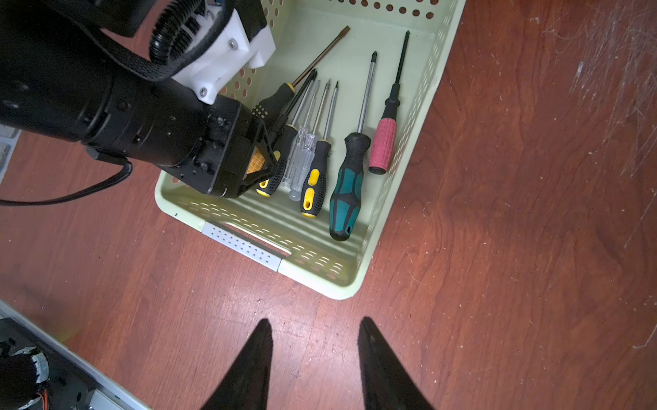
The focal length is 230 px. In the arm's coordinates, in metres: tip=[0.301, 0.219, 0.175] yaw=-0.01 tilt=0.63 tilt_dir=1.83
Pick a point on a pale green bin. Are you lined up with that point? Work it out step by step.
Pale green bin: pixel (319, 269)
Spot straight below the gripper: (343, 291)
Error right in the picture ≈ -0.022 m
Error up in the picture ≈ 0.012 m
Picture right, in the arm's axes = (cos(yaw), sin(yaw)) = (cos(-0.01), sin(-0.01)) = (1.000, -0.010)
Picture up, in the arm's axes = (-sin(yaw), cos(yaw)) = (0.010, 1.000)
Move = error right * picture right + error up * picture up = -0.022 * (1.000, -0.010) + 0.012 * (0.010, 1.000) = (-0.022, 0.012) m
New position = tip + move = (0.301, 0.219) + (-0.022, 0.012) = (0.279, 0.231) m
Length of the move = sqrt((-0.022)^2 + 0.012^2) = 0.025 m
Lined up (within 0.02 m)? 0.025 >= 0.02, so no
